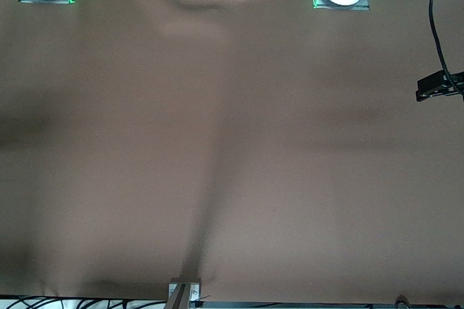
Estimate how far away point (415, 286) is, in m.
0.966
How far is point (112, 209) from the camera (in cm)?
102.9
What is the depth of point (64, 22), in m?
1.227
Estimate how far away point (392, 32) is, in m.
1.213
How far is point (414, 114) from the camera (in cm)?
111.9
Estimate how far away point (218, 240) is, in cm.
99.8
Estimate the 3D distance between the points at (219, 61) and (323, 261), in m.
0.665
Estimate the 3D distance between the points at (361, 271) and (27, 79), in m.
1.135
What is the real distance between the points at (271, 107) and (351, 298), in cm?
56.7
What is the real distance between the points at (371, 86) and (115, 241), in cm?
90.7
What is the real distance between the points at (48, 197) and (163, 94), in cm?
45.3
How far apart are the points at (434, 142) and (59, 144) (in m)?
1.124
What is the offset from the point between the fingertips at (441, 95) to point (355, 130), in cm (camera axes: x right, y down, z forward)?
2.2, 6.7, 41.1
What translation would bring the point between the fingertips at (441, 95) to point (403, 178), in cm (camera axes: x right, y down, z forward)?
14.0, 20.8, 36.6
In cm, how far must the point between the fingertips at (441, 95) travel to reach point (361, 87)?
46.6
